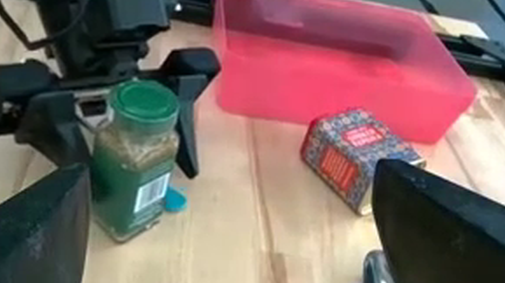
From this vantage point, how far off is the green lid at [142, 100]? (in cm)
Approximately 35.6 cm.
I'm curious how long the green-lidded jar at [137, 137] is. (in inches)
Approximately 4.4 in.
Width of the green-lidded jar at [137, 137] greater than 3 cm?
Yep.
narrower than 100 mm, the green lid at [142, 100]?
Yep.
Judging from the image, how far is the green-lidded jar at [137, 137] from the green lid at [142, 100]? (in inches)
Approximately 0.9 in.
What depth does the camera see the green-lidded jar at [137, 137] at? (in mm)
Approximately 352 mm.
